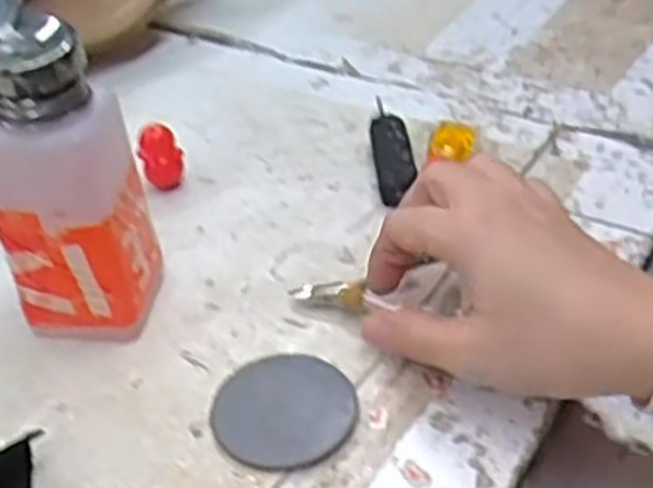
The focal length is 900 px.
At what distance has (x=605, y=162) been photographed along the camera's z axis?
1.612ft

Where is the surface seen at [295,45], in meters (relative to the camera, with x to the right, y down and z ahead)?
(-0.021, -0.137, 0.618)

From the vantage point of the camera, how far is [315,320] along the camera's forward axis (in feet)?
1.335

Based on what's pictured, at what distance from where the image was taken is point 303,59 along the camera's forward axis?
0.605 m

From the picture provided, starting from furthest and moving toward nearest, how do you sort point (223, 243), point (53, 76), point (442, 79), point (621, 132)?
point (442, 79), point (621, 132), point (223, 243), point (53, 76)

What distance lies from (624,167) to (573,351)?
19.4 centimetres

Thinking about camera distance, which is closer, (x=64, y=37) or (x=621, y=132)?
(x=64, y=37)

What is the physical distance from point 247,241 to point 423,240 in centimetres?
12.3

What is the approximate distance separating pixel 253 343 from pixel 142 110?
0.214 metres

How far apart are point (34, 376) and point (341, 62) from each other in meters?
0.300

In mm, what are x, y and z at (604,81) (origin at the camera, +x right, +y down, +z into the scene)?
(172, -101, 560)

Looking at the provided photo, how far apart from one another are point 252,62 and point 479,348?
334mm

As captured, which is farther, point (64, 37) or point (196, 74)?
point (196, 74)

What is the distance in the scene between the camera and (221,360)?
1.287 feet

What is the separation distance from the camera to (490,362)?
1.107 ft

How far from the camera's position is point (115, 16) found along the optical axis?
1.971 ft

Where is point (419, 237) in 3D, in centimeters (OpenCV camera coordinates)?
(3.7, -0.3, 36.1)

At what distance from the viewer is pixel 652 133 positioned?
50.9 centimetres

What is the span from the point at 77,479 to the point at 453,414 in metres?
0.149

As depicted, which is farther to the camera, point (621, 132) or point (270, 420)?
point (621, 132)

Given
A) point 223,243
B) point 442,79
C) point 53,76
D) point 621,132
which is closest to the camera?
point 53,76

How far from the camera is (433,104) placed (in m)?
0.548

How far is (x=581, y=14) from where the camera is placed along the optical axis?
0.629 meters
